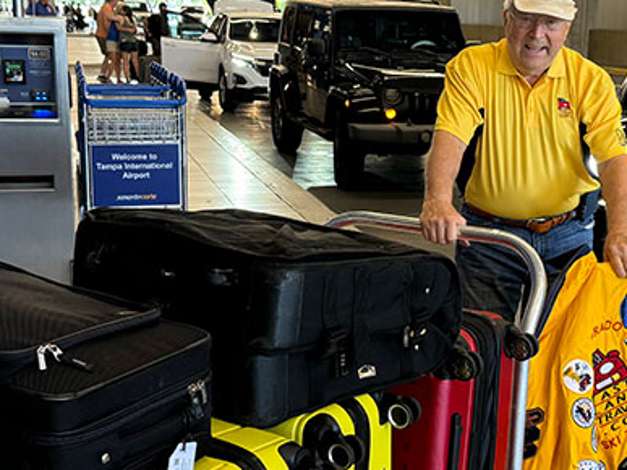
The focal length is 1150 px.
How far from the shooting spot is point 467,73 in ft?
12.0

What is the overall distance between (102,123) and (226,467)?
5.88 meters

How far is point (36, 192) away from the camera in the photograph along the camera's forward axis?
6837 mm

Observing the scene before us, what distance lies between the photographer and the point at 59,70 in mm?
6676

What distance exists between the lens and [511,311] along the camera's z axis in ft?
11.9

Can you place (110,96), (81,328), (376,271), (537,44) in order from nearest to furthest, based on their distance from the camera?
(81,328) < (376,271) < (537,44) < (110,96)

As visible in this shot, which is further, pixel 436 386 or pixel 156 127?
pixel 156 127

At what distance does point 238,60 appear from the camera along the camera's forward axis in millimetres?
20338

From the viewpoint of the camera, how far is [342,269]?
2.42m

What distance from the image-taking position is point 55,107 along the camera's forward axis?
22.1 ft

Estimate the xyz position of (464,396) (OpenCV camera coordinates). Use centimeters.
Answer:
(38, 41, 285)

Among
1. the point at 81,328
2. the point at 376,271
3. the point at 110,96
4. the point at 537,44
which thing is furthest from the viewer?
the point at 110,96

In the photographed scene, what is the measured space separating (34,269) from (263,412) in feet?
15.7

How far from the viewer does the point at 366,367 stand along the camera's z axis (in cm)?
251

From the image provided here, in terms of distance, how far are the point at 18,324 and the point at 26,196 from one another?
4.94 meters

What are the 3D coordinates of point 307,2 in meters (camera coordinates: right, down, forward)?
(-0.06, -2.80, 14.14)

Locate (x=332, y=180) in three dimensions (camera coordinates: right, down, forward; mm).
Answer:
(222, -589, 12691)

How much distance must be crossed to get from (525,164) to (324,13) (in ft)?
31.4

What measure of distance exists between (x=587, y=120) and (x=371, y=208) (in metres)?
7.14

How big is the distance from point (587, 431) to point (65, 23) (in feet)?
14.9

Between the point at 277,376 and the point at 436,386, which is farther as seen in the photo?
the point at 436,386

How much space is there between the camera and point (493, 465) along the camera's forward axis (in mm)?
3090
